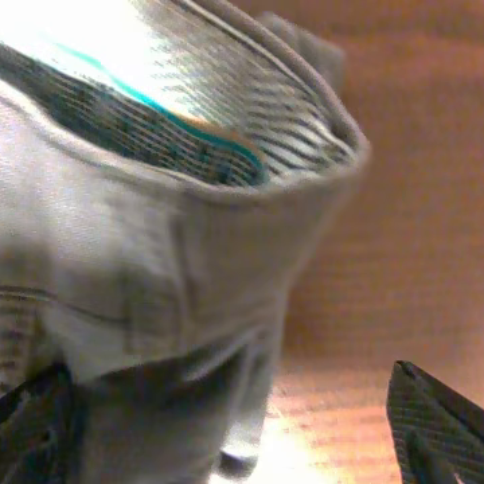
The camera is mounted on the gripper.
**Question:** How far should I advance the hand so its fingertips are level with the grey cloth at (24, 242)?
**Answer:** 0.031 meters

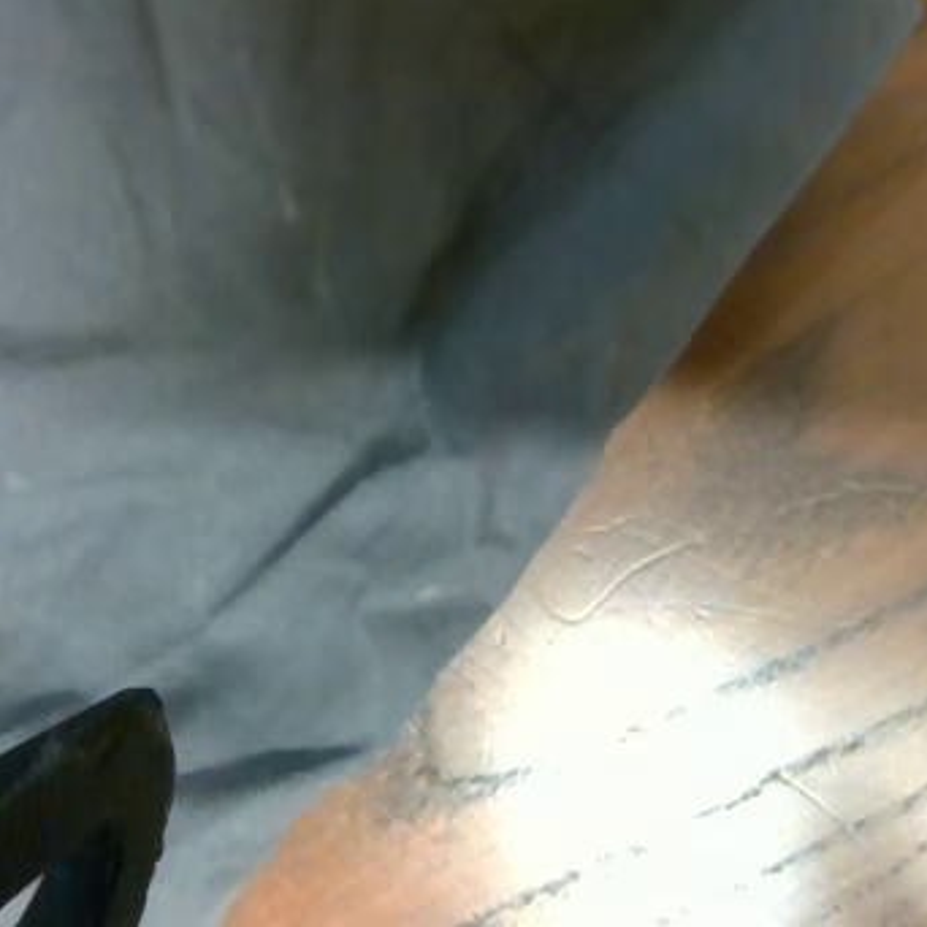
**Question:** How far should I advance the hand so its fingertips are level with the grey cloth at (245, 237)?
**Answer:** 0.093 meters

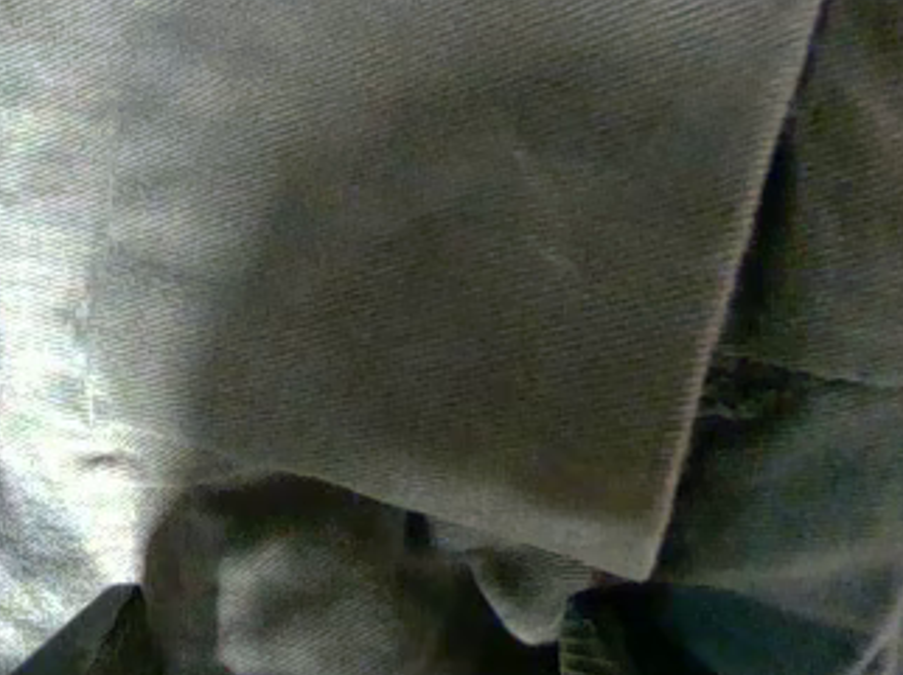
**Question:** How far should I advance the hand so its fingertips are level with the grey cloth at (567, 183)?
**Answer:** 0.005 meters

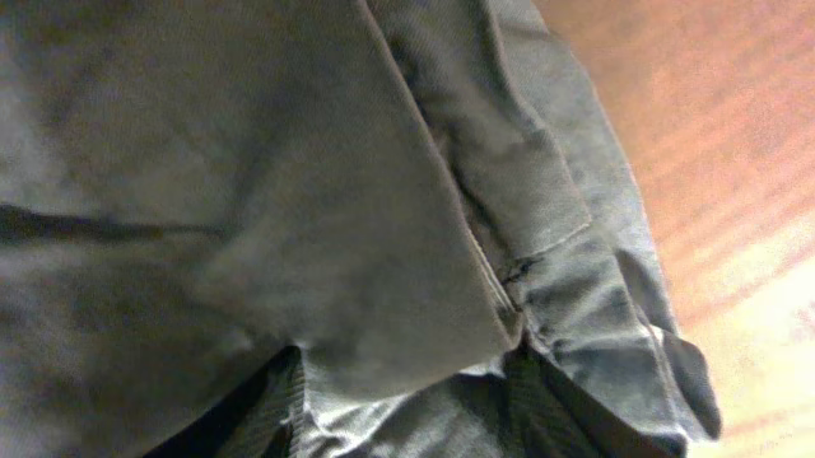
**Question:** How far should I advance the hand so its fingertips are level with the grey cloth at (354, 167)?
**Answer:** 0.011 meters

